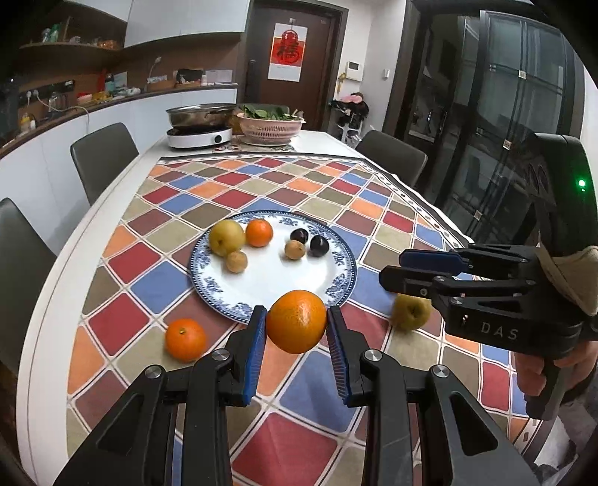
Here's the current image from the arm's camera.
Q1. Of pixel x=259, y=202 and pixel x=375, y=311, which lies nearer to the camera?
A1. Pixel x=375, y=311

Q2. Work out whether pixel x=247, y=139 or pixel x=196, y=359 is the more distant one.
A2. Pixel x=247, y=139

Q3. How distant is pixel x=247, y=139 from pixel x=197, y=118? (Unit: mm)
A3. Roughly 208 mm

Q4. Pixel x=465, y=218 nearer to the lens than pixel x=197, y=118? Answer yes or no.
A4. No

